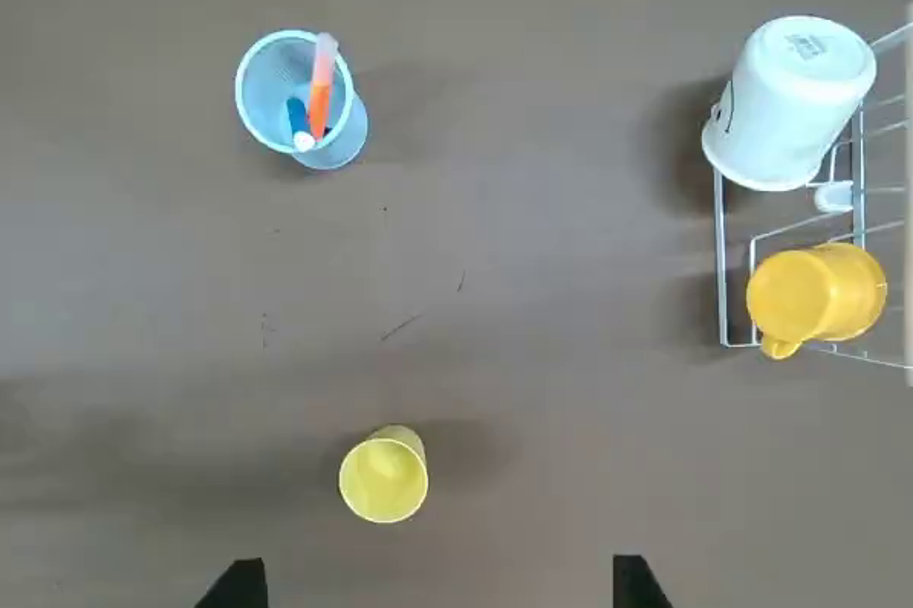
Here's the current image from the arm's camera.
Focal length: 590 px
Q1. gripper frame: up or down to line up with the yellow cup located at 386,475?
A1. Shift down.

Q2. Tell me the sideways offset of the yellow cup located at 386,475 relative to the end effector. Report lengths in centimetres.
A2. My estimate is 8.1 cm left.

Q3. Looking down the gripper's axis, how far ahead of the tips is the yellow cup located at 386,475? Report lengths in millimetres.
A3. 403 mm along the approach axis.

